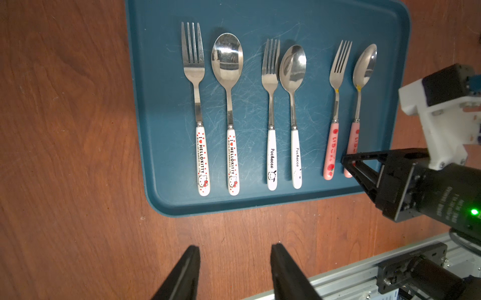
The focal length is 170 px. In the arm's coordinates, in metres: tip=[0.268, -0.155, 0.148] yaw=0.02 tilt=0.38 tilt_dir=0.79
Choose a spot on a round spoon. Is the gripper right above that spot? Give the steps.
Round spoon: at (293, 65)
Spot straight below the gripper: (210, 171)
Offset right in the image: about 0.103 m
Offset up in the image: about 0.124 m
Image right, in the arm's axes = (cos(yaw), sin(yaw)) = (cos(0.02), sin(0.02)) = (1.000, 0.020)
Image up, in the arm's axes = (-sin(yaw), cos(yaw)) = (-0.020, 1.000)
Move = offset right * image right + offset up * image up = 0.103 * (1.000, 0.020) + 0.124 * (-0.020, 1.000) = (0.101, 0.126) m
Target = tip + move = (0.268, -0.155) + (0.101, 0.126) = (0.369, -0.029) m
Length of the move = sqrt(0.101^2 + 0.126^2) = 0.161 m
Lined up (within 0.02 m)? 0.161 >= 0.02, so no
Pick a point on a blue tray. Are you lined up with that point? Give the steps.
Blue tray: at (309, 23)
Spot straight below the gripper: (210, 171)
Offset right in the image: about 0.134 m
Offset up in the image: about 0.176 m
Image right, in the arm's axes = (cos(yaw), sin(yaw)) = (cos(0.02), sin(0.02)) = (1.000, 0.020)
Image up, in the arm's axes = (-sin(yaw), cos(yaw)) = (-0.020, 1.000)
Move = offset right * image right + offset up * image up = 0.134 * (1.000, 0.020) + 0.176 * (-0.020, 1.000) = (0.130, 0.179) m
Target = tip + move = (0.268, -0.155) + (0.130, 0.179) = (0.398, 0.024) m
Length of the move = sqrt(0.130^2 + 0.179^2) = 0.221 m
Lined up (within 0.02 m)? 0.221 >= 0.02, so no
